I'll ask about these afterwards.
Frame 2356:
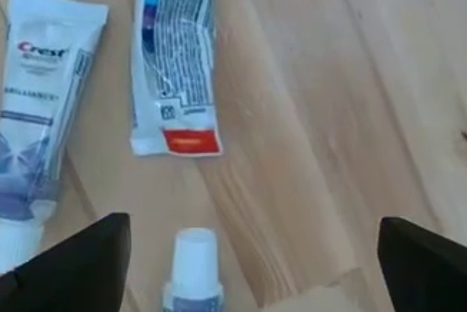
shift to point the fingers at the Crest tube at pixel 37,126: Left by 7.1 cm, up by 0.9 cm.
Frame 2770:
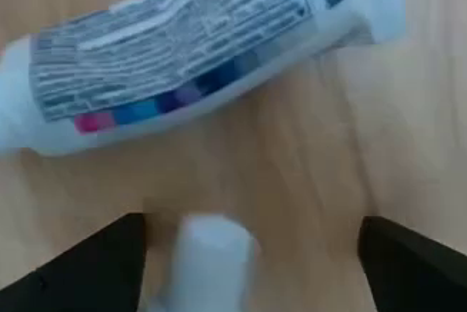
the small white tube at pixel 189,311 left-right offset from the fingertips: Left by 1.6 cm.
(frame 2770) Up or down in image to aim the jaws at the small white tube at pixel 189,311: Down.
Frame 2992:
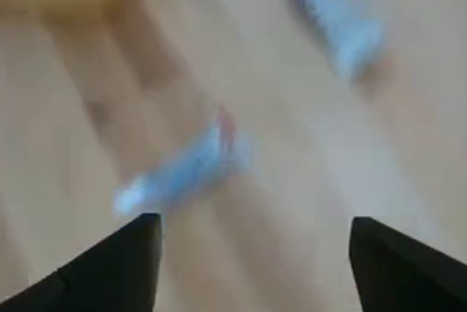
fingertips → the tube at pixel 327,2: 25.8 cm.
